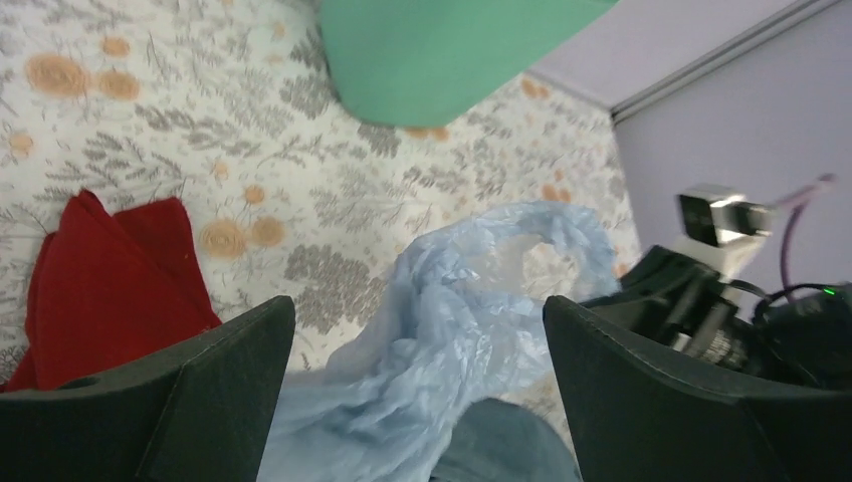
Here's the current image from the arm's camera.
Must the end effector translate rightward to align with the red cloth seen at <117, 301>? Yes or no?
No

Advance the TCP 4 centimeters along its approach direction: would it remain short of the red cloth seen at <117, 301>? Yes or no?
Yes

